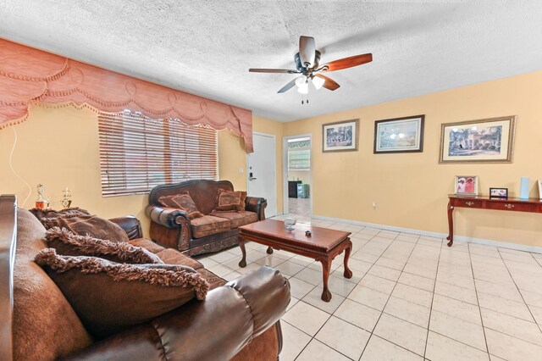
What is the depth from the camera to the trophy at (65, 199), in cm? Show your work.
Opposite edges: (67, 187), (64, 208)
True size parallel to the image plane ≈ 22.8 cm
Size in pixels = √((67 − 64)² + (208 − 187)²) = 21 px
Focal length ≈ 210 px
Distance from the camera = focal length × true size ÷ size in pixels = 210 × 22.8 ÷ 21 = 228.0 cm
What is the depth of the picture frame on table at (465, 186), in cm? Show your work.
Opposite edges: (454, 185), (478, 185)
True size parallel to the image plane ≈ 34.3 cm
Size in pixels = 478 − 454 = 24 px
Distance from the camera = focal length × true size ÷ size in pixels = 210 × 34.3 ÷ 24 = 300.1 cm
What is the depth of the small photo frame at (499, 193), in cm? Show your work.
Opposite edges: (488, 193), (508, 193)
True size parallel to the image plane ≈ 25.6 cm
Size in pixels = 508 − 488 = 20 px
Distance from the camera = focal length × true size ÷ size in pixels = 210 × 25.6 ÷ 20 = 268.8 cm
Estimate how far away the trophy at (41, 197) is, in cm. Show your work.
Opposite edges: (41, 183), (41, 209)
True size parallel to the image plane ≈ 26.1 cm
Size in pixels = 209 − 183 = 26 px
Distance from the camera = focal length × true size ÷ size in pixels = 210 × 26.1 ÷ 26 = 210.8 cm
